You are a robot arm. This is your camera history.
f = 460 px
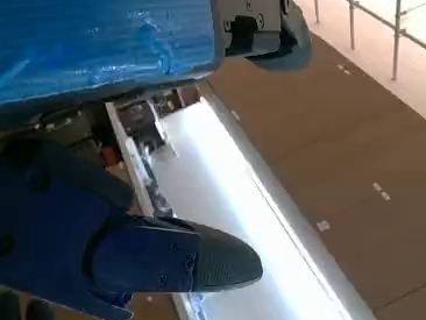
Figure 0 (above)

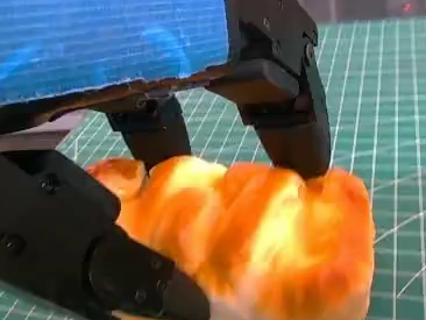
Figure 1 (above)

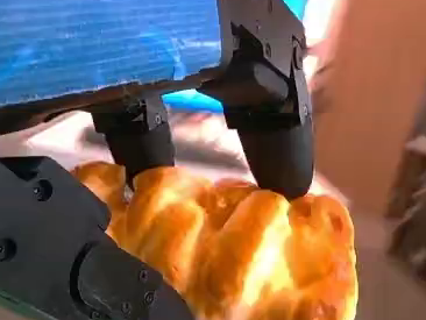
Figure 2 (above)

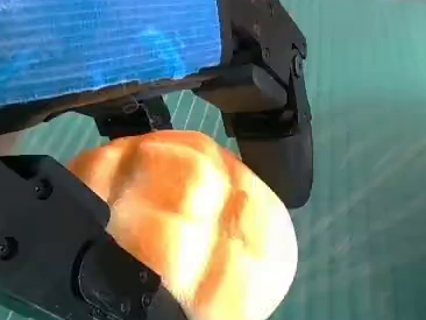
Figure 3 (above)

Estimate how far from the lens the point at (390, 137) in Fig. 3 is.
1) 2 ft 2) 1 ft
2

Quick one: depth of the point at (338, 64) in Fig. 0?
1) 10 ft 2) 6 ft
1

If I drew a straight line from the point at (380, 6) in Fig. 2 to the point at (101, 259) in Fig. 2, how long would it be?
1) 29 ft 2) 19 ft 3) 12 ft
3

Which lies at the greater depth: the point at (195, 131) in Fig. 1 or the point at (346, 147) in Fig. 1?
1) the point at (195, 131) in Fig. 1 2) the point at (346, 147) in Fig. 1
1

